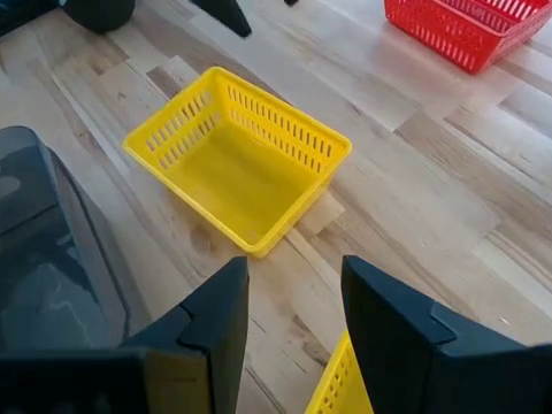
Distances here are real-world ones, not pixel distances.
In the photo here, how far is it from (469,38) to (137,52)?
0.361 m

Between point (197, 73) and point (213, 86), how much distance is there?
0.094 metres

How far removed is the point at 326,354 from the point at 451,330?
0.212 meters

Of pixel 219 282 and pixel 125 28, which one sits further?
pixel 125 28

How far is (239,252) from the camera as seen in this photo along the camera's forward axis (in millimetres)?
305

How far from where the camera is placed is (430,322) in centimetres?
6.8

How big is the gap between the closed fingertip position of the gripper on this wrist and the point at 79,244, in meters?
0.156

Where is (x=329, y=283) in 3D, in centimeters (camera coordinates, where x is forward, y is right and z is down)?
(28.5, 4.0, 5.8)

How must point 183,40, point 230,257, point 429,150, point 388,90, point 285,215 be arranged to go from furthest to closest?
1. point 183,40
2. point 388,90
3. point 429,150
4. point 230,257
5. point 285,215

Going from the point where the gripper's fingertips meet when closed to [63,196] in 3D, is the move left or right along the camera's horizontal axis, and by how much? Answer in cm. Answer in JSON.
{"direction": "left", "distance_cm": 14.2}

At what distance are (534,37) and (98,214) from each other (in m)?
0.461

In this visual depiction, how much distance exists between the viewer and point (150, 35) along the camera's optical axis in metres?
0.459

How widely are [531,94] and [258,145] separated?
0.855ft

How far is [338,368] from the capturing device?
0.201 meters

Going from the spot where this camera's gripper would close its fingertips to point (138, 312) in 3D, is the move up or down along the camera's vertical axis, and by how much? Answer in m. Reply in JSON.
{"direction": "down", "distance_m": 0.059}

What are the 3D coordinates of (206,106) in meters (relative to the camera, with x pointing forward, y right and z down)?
(0.344, -0.065, -0.093)

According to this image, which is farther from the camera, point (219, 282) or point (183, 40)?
point (183, 40)

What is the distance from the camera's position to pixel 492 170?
32.0 centimetres

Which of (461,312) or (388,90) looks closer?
(461,312)

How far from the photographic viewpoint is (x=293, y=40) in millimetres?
424

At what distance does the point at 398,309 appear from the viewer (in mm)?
73

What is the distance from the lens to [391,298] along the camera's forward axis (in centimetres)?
7.8

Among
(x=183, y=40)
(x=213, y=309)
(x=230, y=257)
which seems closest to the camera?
(x=213, y=309)

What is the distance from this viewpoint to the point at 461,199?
30.9 cm

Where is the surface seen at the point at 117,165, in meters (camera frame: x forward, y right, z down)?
(0.362, -0.156, -0.041)

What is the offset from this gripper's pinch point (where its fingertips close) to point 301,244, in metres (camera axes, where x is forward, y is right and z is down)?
(0.194, 0.014, 0.011)

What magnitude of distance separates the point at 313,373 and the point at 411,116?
24.5cm
